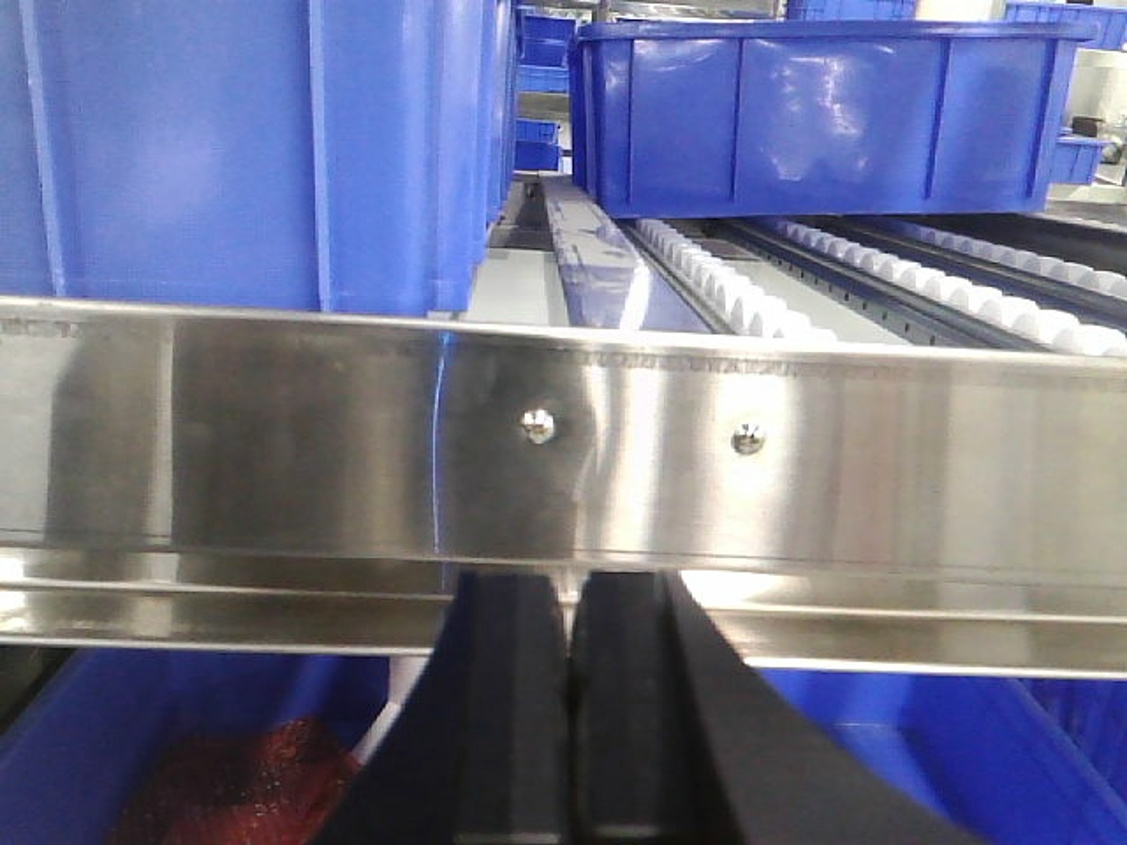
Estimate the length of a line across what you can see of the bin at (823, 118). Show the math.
Actual size ≈ 47.1 cm
Edge pixels: (573, 121), (1061, 116)
Size in the image = √((1061 - 573)² + (121 - 116)²) = 488 px
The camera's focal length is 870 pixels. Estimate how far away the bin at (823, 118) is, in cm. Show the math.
Depth = focal length · actual size / size in the image = 870 · 47.1 / 488 = 84.0 cm
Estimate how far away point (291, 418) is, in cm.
23.5
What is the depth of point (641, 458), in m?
0.244
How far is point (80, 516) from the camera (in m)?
0.239
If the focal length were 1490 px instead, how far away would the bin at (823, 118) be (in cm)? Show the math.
Depth = focal length · actual size / size in the image = 1490 · 47.1 / 488 = 143.8 cm
